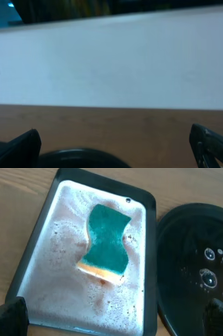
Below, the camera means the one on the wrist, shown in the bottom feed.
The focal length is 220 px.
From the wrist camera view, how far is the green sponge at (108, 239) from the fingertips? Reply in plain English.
The gap is 253 mm.
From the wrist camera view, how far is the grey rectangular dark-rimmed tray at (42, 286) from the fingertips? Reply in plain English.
The gap is 228 mm.
